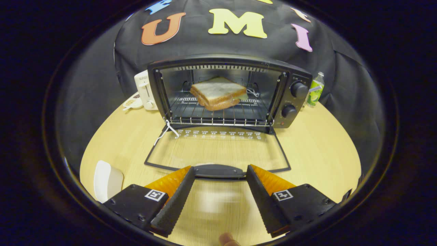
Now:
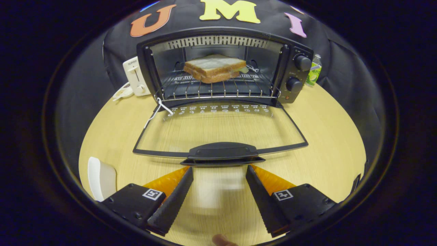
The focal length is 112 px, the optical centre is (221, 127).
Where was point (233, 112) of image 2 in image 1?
[231, 137]
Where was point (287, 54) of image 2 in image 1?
[285, 82]
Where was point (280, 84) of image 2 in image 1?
[275, 112]
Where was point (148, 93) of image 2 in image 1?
[157, 109]
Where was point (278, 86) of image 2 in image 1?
[273, 115]
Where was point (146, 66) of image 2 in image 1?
[156, 88]
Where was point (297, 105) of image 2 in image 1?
[293, 129]
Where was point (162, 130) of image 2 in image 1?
[168, 147]
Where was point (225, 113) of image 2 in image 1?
[224, 137]
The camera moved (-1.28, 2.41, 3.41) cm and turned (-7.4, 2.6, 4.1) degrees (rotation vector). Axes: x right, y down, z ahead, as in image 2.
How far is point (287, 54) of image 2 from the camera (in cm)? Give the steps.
In image 1: (285, 82)
Lens distortion: too large to triangulate
Depth by eye: about 13.0 cm
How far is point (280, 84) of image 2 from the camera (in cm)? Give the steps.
In image 1: (275, 112)
Lens distortion: too large to triangulate
Depth by eye: about 18.9 cm
